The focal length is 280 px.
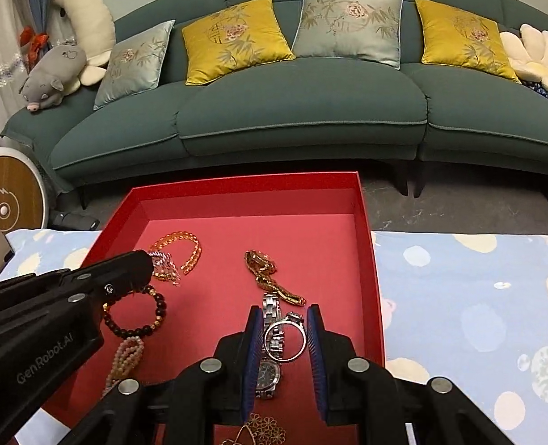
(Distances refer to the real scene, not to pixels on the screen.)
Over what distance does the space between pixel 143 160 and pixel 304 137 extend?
0.52 metres

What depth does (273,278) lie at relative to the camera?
22.2 centimetres

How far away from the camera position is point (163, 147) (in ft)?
2.57

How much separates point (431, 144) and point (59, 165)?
4.422 ft

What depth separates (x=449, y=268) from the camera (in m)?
0.20

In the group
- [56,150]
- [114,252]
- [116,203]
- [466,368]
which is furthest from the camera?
[116,203]

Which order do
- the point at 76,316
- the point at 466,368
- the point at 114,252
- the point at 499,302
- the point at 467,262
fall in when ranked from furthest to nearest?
the point at 114,252 > the point at 467,262 > the point at 499,302 > the point at 466,368 > the point at 76,316

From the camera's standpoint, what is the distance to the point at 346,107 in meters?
0.64

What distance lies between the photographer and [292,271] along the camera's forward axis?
0.23 meters

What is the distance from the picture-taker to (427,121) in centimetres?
61.0

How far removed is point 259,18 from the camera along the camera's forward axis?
2.936ft

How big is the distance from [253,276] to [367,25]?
1010 millimetres

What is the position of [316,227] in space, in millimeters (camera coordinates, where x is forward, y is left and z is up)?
(257, -40, -4)

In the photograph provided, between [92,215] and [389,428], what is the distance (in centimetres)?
138.4

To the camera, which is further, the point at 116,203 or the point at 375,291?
the point at 116,203

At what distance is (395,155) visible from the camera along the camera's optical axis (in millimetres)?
734

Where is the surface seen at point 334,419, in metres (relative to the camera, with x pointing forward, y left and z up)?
(0.062, -0.017, -0.056)

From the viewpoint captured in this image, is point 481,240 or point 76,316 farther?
point 481,240

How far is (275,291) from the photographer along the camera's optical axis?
0.663 ft

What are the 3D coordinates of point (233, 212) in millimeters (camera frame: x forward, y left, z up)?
(283, 42, 10)

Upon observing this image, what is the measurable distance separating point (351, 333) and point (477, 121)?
71.2cm

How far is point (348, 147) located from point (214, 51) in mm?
655

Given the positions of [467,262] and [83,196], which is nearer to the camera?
[467,262]
